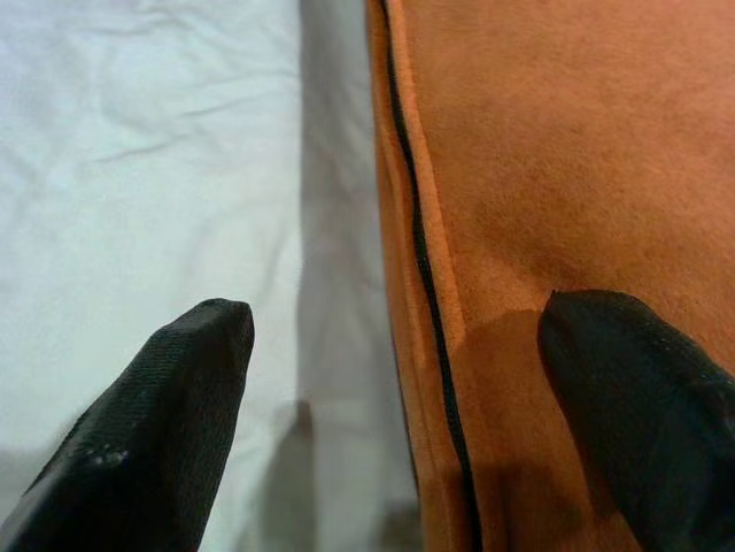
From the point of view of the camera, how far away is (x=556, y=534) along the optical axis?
0.084 meters

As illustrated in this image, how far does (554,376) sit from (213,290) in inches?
4.14

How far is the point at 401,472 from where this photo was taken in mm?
152

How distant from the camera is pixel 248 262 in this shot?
0.158m

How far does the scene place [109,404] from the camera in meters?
0.063

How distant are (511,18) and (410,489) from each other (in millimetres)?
152

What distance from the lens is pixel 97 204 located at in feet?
0.507

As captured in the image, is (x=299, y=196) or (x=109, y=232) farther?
(x=299, y=196)

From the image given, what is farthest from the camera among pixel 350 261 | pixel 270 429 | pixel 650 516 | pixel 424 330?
pixel 350 261

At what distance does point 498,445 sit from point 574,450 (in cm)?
1.4

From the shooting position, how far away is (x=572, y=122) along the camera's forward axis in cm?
12.6

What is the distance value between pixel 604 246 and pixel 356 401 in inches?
3.58

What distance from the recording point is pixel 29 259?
14.4 cm

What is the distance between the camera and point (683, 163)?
0.389ft

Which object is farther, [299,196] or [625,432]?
[299,196]

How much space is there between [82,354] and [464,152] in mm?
121

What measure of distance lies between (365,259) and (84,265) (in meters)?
0.093

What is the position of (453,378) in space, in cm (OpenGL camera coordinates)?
(1.7, -2.2, -9.9)

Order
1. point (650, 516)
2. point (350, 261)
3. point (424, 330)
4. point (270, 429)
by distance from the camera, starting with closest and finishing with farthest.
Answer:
1. point (650, 516)
2. point (424, 330)
3. point (270, 429)
4. point (350, 261)

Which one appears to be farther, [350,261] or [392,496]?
[350,261]

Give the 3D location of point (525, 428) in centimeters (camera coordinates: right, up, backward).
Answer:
(3.1, -3.1, -9.3)

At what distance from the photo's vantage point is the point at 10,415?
4.80 inches

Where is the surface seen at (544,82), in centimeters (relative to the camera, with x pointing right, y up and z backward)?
(4.9, 5.6, -13.2)
